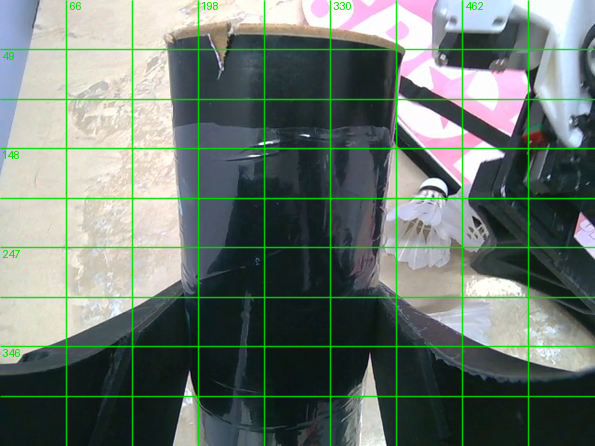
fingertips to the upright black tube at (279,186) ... 7.1 centimeters
